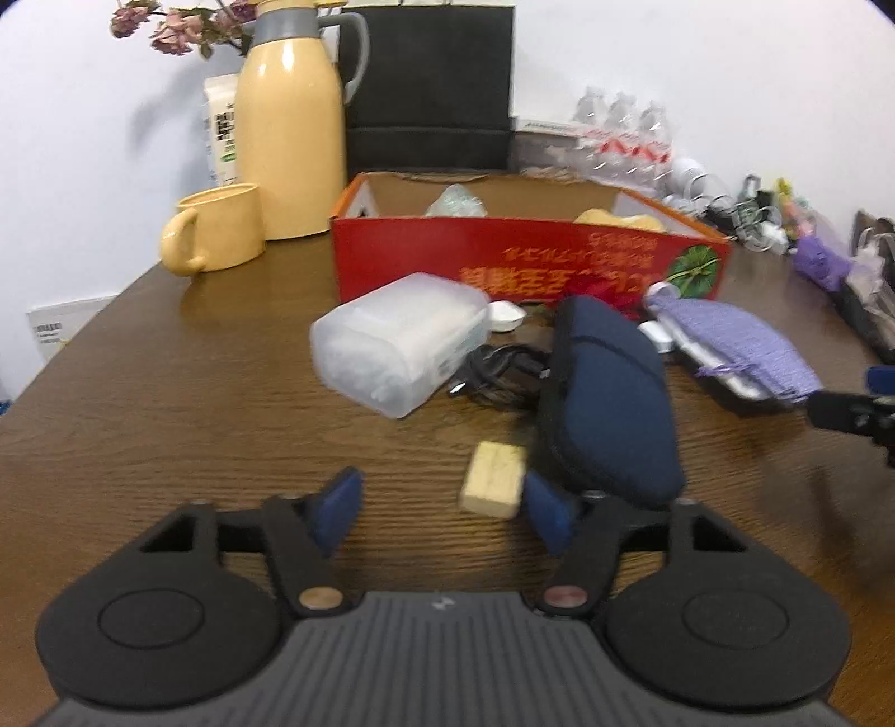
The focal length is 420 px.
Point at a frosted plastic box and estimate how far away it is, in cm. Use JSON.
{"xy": [392, 344], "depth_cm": 19.1}
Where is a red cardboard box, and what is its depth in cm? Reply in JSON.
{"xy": [520, 253], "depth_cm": 28.3}
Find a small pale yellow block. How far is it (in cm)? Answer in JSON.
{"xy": [492, 488], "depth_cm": 15.8}
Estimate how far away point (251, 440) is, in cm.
19.1
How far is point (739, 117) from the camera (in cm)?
58.5
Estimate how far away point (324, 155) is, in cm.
43.1
